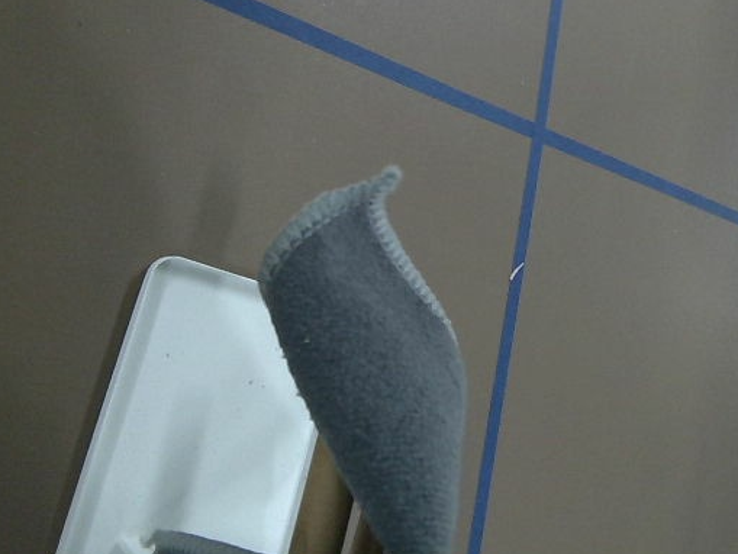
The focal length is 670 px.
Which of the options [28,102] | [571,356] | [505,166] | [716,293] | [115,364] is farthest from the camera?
[716,293]

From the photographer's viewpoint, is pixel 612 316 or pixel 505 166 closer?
pixel 505 166

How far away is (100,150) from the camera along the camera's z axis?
0.279m

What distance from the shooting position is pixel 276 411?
0.326 m

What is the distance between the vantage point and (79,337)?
0.913 feet

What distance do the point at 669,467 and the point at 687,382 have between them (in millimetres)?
66

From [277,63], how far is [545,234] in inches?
7.93

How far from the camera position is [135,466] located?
0.291 metres

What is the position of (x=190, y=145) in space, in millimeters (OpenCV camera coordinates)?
(-79, -58, 300)

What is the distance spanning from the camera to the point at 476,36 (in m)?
0.386

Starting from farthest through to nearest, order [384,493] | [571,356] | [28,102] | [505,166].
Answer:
[571,356]
[505,166]
[28,102]
[384,493]

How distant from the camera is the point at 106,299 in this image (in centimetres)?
28.4

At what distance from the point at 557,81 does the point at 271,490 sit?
0.298m

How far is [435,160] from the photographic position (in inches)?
14.72

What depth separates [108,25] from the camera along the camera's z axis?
10.97 inches

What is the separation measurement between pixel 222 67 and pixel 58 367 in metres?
0.147

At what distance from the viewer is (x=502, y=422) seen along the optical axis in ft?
1.343

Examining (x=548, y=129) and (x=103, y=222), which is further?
(x=548, y=129)

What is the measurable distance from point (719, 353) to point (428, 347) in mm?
468

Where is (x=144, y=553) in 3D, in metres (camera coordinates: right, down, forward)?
(-0.096, 0.119, 0.295)

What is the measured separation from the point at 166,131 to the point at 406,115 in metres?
0.131

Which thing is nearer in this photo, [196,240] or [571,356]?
[196,240]

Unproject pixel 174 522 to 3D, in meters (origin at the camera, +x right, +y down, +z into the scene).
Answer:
(-0.085, 0.108, 0.301)
